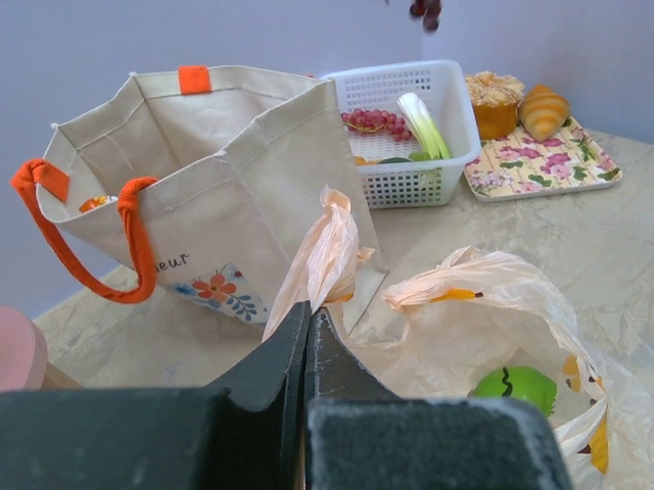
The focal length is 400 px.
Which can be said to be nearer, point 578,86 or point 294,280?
point 294,280

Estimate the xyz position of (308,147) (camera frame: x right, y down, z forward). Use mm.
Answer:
(-25, -97, 383)

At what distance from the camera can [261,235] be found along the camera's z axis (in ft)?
1.169

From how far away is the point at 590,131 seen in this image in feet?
2.255

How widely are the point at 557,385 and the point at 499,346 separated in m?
0.050

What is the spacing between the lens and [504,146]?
0.681 meters

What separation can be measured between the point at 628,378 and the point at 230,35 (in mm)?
668

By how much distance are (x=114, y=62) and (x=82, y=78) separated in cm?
4.7

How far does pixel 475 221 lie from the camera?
0.571 meters

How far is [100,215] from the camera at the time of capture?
0.313 m

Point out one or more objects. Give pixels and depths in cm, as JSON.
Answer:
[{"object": "peach plastic bag", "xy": [480, 306], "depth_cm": 31.5}, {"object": "green round vegetable", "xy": [514, 388], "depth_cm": 32.3}, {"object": "golden bread", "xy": [544, 107], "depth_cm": 67.1}, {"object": "floral mat", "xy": [552, 163], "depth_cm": 62.7}, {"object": "leek", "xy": [424, 123], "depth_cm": 69.1}, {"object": "canvas tote", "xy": [236, 174], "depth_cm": 31.4}]

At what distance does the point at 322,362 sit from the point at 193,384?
425 millimetres

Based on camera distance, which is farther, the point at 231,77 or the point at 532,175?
the point at 532,175

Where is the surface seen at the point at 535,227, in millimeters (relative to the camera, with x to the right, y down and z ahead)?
(278, -29, 544)

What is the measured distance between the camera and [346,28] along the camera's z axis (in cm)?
75.8

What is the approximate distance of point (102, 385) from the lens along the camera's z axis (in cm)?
48.0

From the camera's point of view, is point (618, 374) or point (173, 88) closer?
point (618, 374)

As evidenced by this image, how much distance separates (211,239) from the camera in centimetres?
35.0
